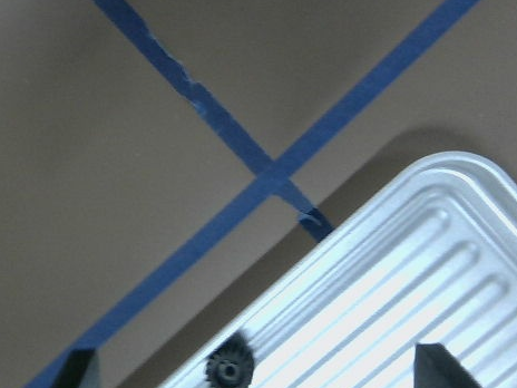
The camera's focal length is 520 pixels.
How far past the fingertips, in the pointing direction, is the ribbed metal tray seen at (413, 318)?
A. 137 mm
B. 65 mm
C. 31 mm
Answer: B.
